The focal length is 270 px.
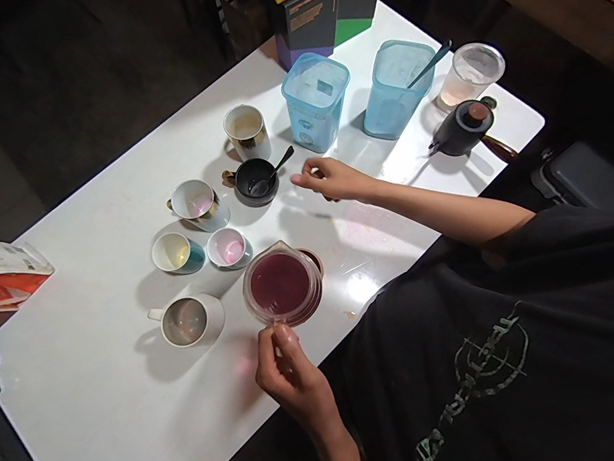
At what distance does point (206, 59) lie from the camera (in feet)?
6.218

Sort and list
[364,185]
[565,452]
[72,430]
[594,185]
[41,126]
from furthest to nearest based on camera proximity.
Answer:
[41,126], [594,185], [72,430], [364,185], [565,452]

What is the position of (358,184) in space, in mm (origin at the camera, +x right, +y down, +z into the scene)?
(77, -69, 407)

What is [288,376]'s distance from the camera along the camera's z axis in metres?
0.282

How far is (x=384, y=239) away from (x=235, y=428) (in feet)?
1.410

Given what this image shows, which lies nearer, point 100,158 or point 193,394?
point 193,394

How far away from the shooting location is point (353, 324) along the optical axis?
49.8cm

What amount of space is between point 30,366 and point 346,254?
0.613 m

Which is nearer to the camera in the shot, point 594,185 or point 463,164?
point 463,164

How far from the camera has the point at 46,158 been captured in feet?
5.303

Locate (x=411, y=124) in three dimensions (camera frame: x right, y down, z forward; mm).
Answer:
(224, -228, 589)

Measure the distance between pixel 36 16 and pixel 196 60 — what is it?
0.912 metres

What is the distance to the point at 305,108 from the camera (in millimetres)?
455

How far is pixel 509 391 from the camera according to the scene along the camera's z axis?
0.661ft

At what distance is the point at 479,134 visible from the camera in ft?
1.664

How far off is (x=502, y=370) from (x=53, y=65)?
247.6 centimetres

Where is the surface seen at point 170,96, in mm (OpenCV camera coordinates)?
(-961, -948, 1940)

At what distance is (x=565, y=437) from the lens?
0.522ft

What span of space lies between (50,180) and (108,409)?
68.48 inches

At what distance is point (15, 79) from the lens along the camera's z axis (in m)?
1.758

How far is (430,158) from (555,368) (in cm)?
45.7

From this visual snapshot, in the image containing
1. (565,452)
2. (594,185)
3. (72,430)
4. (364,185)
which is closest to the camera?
(565,452)

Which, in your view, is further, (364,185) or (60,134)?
(60,134)
